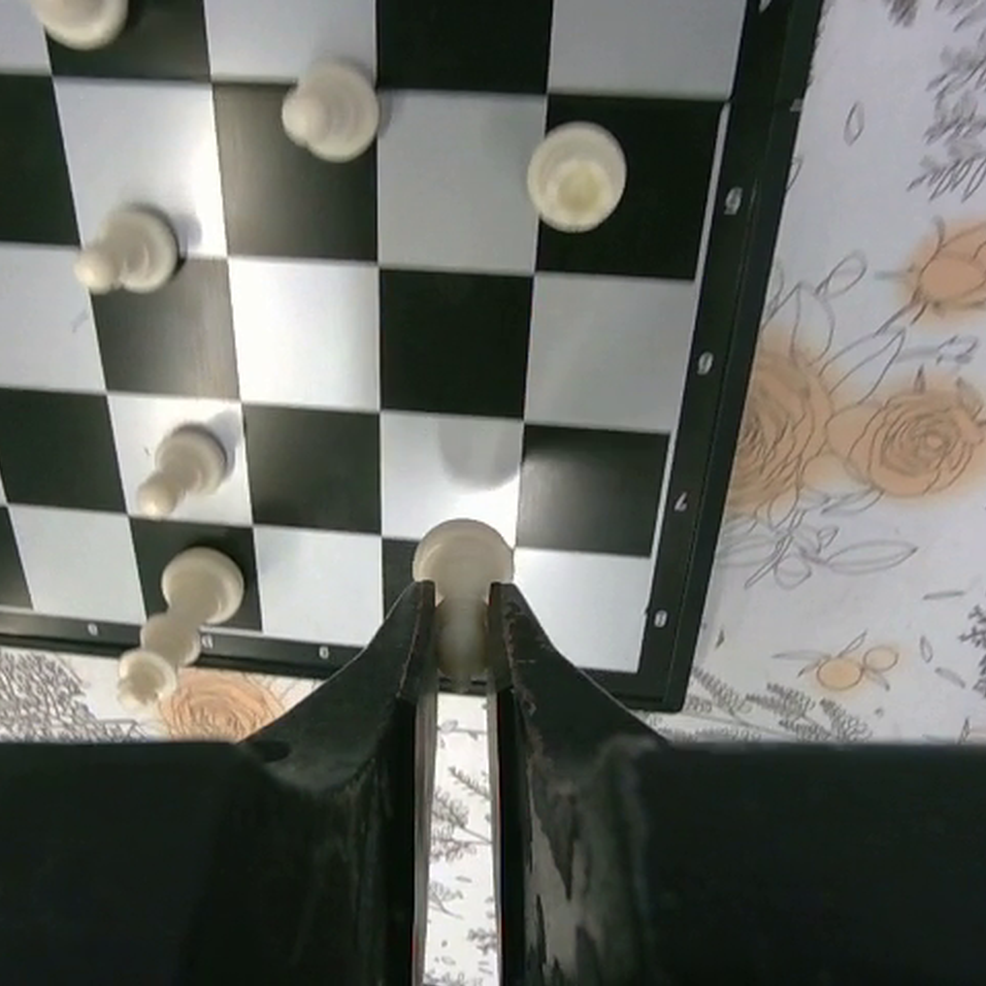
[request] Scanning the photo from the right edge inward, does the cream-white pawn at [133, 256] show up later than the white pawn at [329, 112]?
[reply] yes
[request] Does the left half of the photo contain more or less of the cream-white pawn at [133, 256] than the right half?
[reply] more
